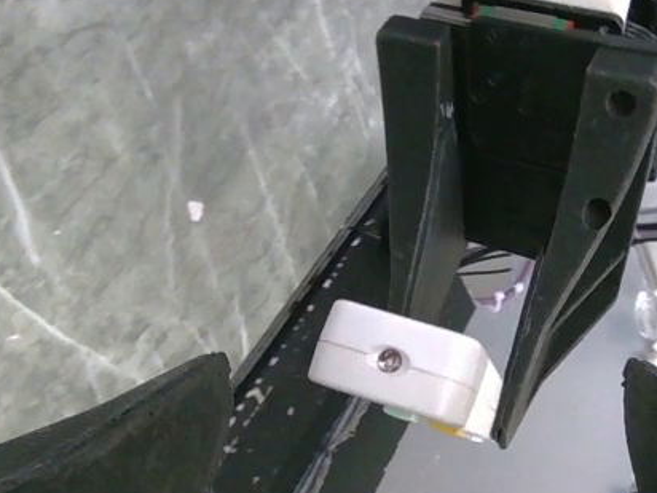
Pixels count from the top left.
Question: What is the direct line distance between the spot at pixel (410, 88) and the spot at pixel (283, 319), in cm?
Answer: Somewhere around 21.1 centimeters.

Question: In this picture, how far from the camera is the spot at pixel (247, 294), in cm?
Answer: The spot at pixel (247, 294) sits about 37.1 centimeters away.

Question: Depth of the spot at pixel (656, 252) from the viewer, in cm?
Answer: 82.6 centimeters from the camera.

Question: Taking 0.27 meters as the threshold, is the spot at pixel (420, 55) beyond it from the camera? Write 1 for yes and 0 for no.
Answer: 0

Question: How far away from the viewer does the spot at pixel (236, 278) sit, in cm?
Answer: Around 36.8 centimeters.

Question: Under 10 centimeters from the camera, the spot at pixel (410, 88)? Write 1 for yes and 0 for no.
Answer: 0

